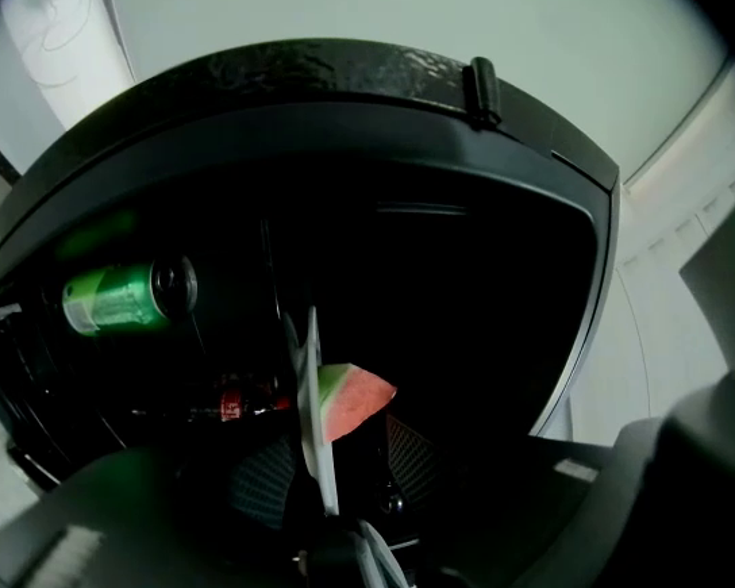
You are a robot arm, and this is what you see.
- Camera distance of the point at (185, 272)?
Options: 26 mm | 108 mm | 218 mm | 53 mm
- 108 mm
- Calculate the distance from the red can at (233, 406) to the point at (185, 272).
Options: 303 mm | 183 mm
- 183 mm
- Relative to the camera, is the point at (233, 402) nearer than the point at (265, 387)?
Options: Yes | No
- Yes
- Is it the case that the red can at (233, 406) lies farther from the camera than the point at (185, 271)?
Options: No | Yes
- Yes
